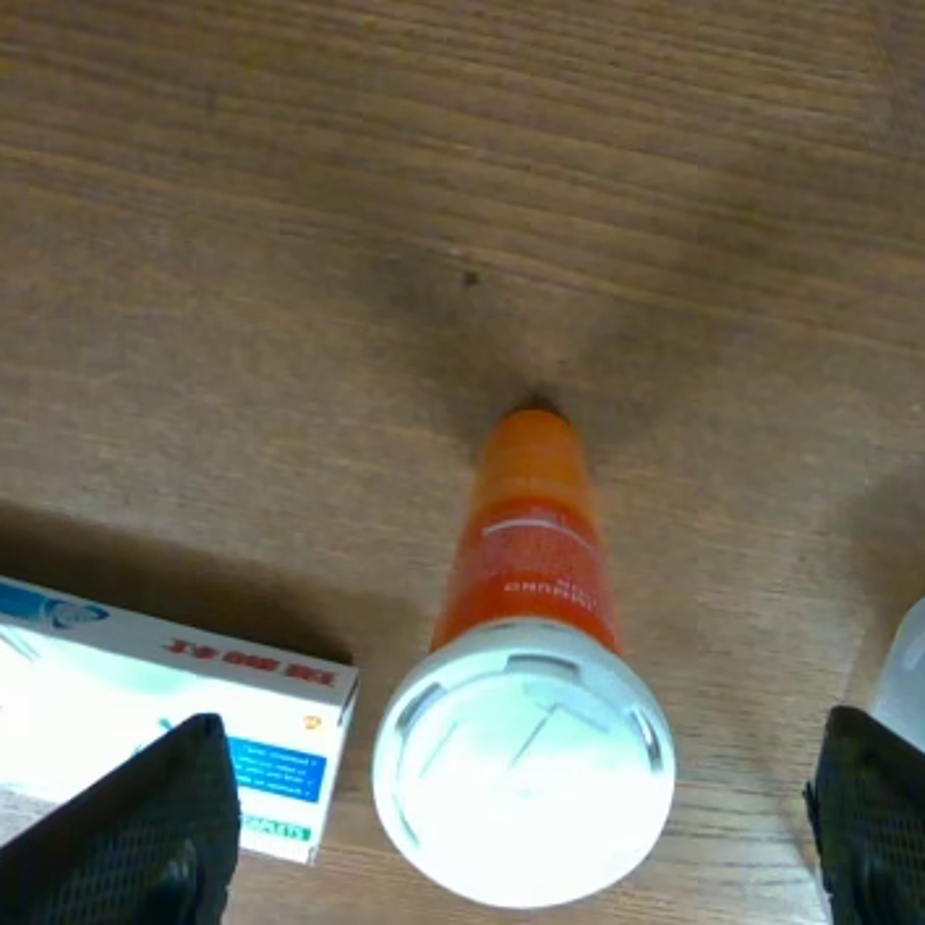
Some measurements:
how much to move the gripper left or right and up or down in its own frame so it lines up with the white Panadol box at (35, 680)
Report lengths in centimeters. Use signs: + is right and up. [-13, -7]
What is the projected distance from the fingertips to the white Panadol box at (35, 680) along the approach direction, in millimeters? 97
